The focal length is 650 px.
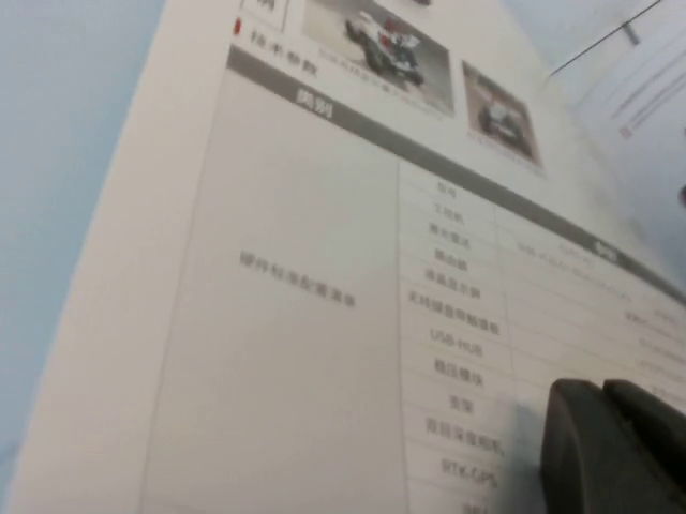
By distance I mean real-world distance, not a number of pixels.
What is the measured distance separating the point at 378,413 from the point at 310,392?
0.013 metres

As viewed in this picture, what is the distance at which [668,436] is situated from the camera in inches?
3.54

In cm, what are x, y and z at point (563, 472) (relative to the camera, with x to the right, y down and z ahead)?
(3.5, 3.2, 10.1)

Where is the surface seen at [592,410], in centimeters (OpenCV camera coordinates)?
(3.8, 2.2, 9.7)

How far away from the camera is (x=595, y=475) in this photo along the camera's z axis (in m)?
0.081

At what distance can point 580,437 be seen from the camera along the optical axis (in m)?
0.090

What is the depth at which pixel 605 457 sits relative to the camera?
0.277 ft

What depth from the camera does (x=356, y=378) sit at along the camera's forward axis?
4.18 inches

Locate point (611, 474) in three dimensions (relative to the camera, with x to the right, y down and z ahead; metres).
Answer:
(0.033, 0.026, 0.080)

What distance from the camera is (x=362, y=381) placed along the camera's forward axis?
10.7 cm

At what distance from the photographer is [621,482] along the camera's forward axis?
0.079 m

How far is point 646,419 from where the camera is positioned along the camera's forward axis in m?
0.095

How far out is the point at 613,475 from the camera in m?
0.080
